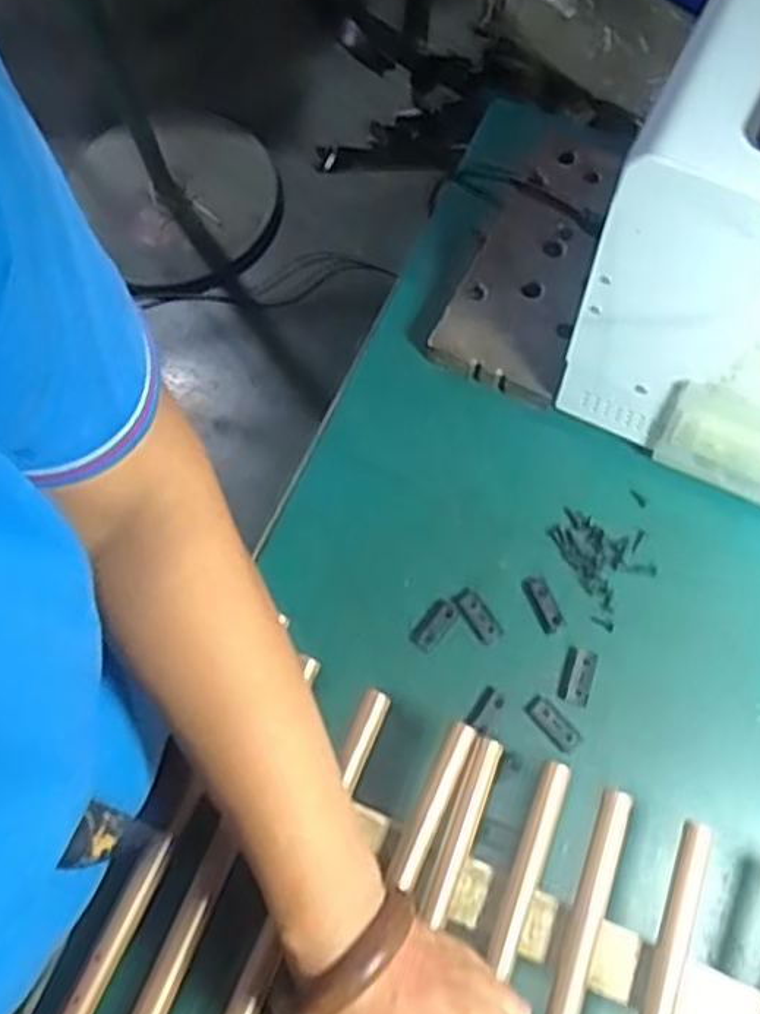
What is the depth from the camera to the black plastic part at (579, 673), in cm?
57.7
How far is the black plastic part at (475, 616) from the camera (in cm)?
59.6
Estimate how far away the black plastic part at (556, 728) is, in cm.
56.5
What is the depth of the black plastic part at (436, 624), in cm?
59.2
